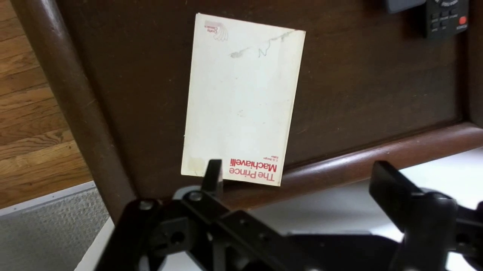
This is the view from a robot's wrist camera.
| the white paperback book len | 18.9 centimeters |
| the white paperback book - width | 12.5 centimeters |
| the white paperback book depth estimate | 32.7 centimeters |
